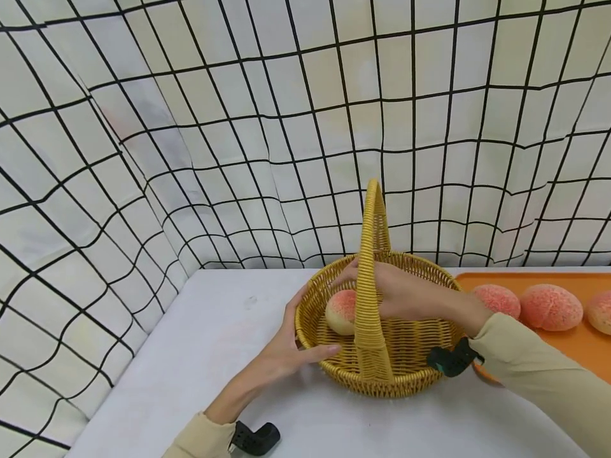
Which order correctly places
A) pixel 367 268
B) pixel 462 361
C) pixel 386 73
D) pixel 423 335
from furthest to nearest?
pixel 423 335
pixel 386 73
pixel 462 361
pixel 367 268

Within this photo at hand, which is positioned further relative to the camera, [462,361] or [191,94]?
[191,94]

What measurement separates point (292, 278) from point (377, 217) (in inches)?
10.36

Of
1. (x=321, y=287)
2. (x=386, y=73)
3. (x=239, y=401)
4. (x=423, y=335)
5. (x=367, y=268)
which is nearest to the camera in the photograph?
(x=367, y=268)

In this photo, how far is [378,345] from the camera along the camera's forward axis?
293mm

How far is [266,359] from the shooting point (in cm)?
40.5

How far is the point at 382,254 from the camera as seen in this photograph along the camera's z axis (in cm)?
53.7

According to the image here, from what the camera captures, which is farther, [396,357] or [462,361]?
[396,357]

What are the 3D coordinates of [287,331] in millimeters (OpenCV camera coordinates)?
(-24, 159, 439)

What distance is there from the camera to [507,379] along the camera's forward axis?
0.274 metres

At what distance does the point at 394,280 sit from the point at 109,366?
1.481ft

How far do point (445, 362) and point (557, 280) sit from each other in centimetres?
35.0

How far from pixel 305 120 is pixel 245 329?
0.400 meters

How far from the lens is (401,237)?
0.619 meters

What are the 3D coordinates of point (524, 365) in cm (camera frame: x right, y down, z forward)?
(20.0, 13.8, 26.3)

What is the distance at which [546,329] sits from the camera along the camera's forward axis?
431mm

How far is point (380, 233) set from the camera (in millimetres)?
517

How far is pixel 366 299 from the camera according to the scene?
0.280 metres

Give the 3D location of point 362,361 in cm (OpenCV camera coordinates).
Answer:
(6.1, 15.4, 32.1)

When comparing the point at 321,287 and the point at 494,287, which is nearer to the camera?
the point at 494,287

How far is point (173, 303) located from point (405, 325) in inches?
17.29

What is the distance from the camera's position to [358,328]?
0.946 feet

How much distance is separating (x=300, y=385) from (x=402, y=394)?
0.143m
